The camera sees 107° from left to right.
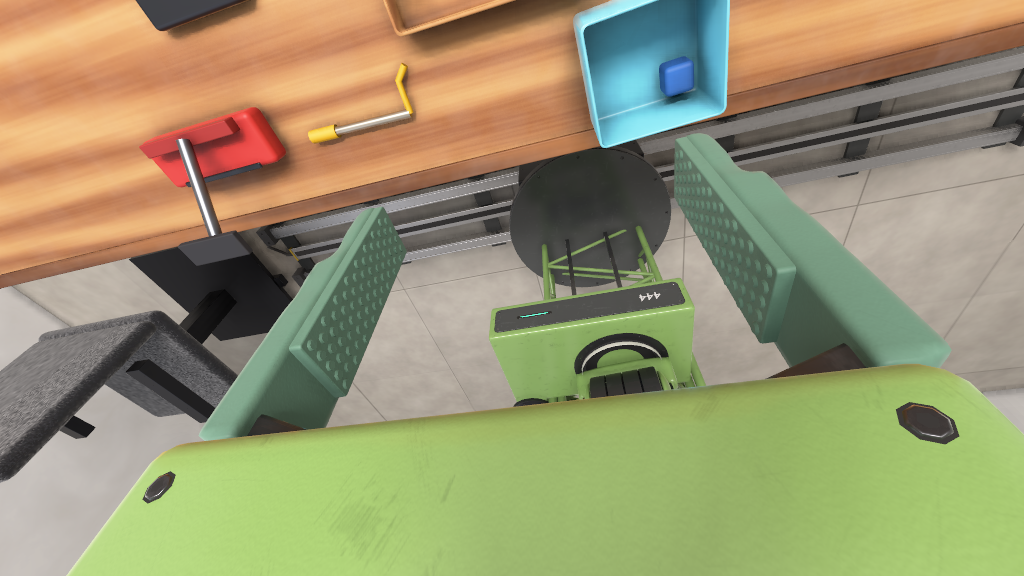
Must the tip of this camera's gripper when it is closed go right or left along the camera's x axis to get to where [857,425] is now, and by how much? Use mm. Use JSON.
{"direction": "right", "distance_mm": 30}

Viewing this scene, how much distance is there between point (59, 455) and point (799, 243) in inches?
117.22

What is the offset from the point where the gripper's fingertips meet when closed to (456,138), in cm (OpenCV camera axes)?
(-8.4, -18.1, 40.5)

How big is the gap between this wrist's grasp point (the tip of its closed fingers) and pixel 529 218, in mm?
1053

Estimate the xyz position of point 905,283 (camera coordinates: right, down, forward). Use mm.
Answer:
(1658, -19, 1624)

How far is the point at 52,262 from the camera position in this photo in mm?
720

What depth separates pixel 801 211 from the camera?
3.28 inches

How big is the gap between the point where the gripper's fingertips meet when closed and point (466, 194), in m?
1.279

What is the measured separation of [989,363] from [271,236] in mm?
3420

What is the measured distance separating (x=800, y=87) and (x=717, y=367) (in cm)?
182.8

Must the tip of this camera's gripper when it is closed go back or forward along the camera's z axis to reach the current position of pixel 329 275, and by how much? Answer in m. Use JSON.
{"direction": "back", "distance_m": 0.028}

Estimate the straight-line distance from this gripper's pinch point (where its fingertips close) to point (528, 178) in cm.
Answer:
100.2

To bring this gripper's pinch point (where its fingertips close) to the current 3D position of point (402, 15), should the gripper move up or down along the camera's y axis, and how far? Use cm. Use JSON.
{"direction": "up", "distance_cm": 28.7}

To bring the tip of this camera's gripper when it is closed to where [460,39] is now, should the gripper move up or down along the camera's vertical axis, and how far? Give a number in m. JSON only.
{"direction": "up", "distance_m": 0.271}

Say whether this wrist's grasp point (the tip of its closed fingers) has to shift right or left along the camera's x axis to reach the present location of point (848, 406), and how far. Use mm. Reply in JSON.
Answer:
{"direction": "right", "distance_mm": 30}

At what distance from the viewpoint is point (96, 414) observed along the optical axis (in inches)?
79.53

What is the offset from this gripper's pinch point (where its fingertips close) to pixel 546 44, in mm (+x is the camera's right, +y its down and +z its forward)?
(37, -265, 327)

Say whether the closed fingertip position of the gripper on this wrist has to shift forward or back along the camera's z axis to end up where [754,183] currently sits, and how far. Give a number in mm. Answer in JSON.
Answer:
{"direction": "back", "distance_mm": 48}

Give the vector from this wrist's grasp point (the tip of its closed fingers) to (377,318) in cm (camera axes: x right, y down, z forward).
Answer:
(-5.0, 4.2, -1.5)

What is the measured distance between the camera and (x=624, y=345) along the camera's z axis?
0.691m
